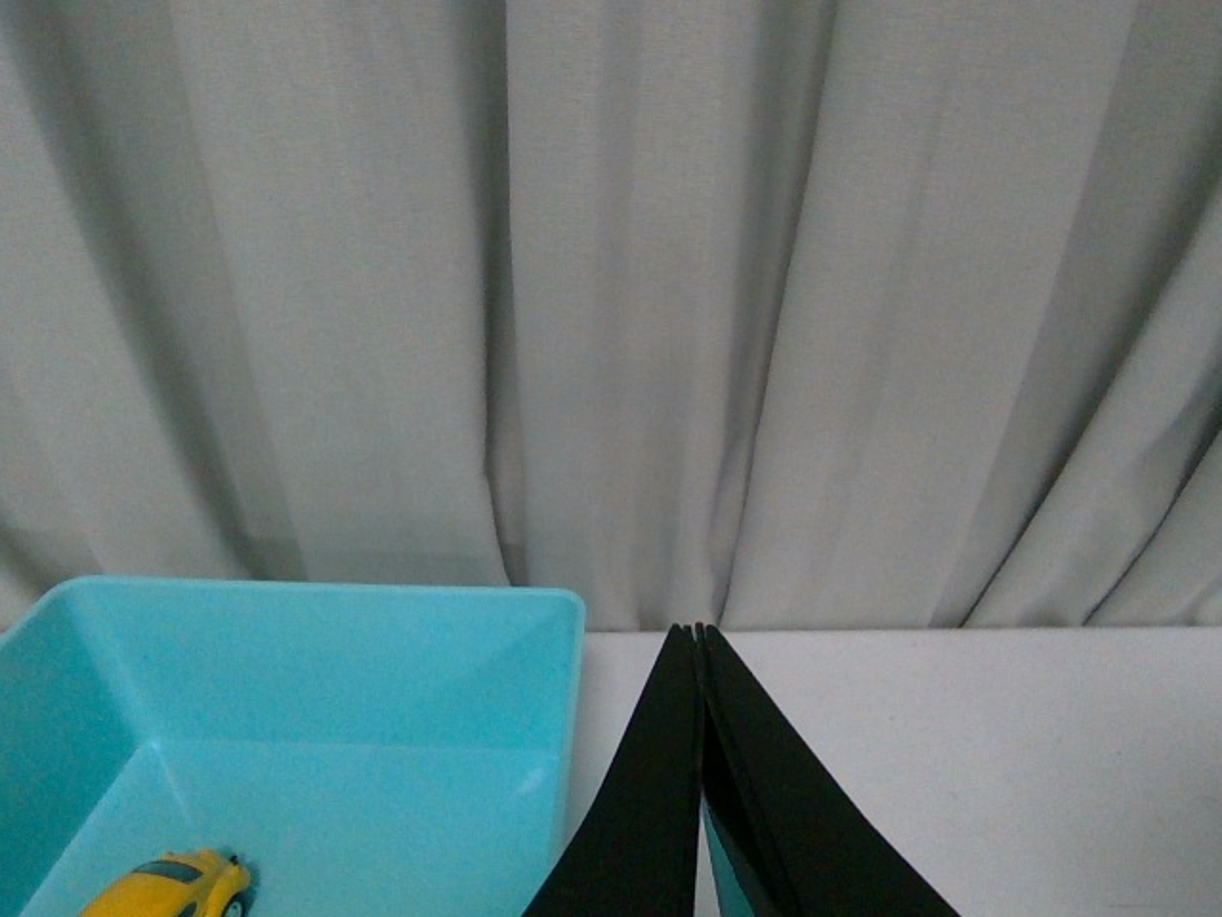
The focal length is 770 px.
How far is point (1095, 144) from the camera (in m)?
0.297
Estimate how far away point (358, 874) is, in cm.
33.9
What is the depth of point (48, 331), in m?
0.330
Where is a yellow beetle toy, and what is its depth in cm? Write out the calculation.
Pixel: (174, 889)
Edge pixels: (111, 882), (251, 882)
Span in the image = 251 − 111 = 140 px
True span ≈ 5.5 cm
Depth = focal length × true span ÷ span in the image = 770 × 5.5 ÷ 140 = 30.2 cm
